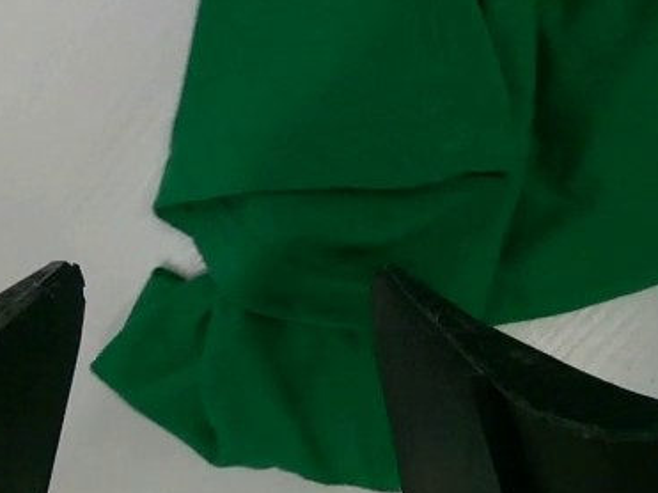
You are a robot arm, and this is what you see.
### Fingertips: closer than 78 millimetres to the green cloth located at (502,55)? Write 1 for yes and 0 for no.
0

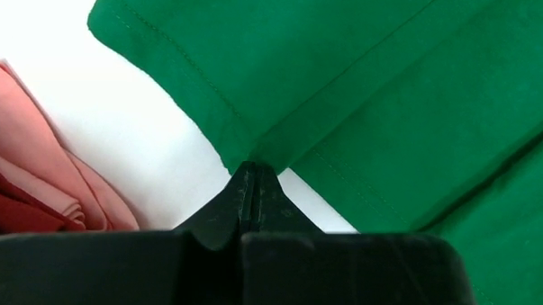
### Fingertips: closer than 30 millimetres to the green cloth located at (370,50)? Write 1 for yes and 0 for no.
0

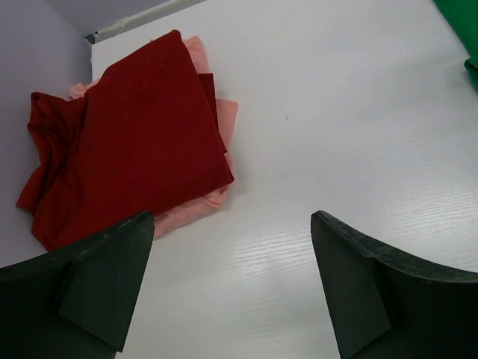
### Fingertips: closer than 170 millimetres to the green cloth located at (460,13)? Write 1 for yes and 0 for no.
0

